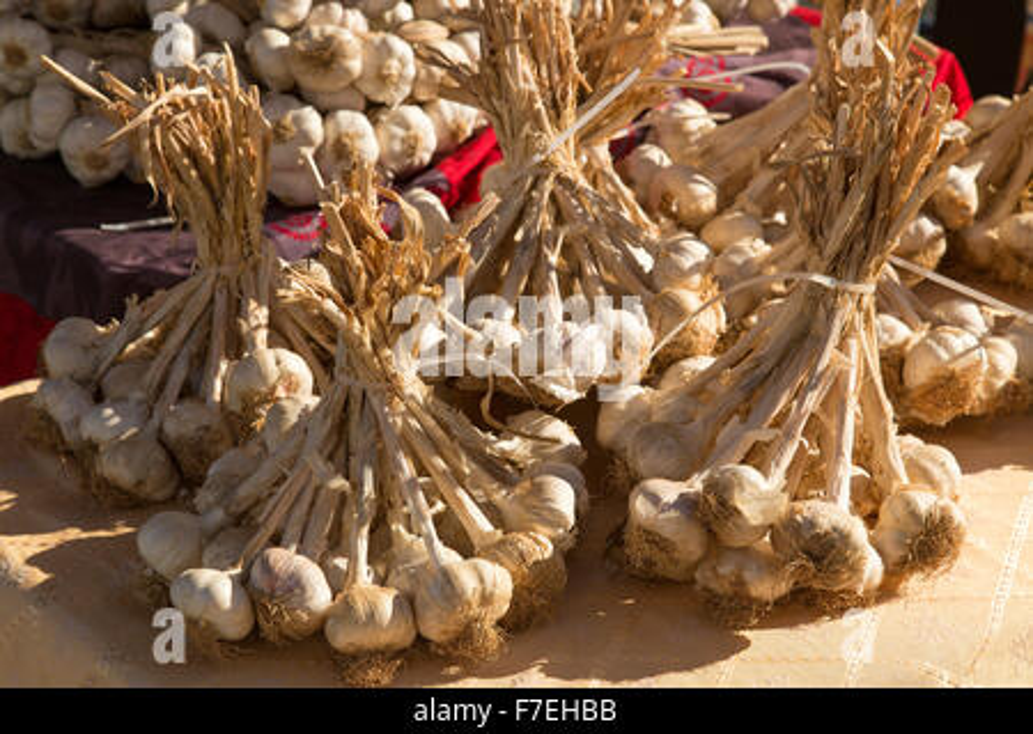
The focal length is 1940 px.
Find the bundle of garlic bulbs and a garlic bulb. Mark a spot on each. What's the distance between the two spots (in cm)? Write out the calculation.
Bundle of garlic bulbs: pixel (377, 489), depth ≈ 109.5 cm
Garlic bulb: pixel (825, 547), depth ≈ 105.1 cm
Difference in the image plane ≈ 24.7 cm
Depth difference = 109.5 − 105.1 = 4.4 cm
Straight-line distance = √(difference in the image plane² + depth difference²) = √(24.7² + 4.4²) = 25.1 cm
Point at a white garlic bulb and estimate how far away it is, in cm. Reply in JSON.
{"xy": [664, 531], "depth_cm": 107.1}
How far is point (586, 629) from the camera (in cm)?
108.5
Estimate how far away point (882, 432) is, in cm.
114.2
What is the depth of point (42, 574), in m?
1.12
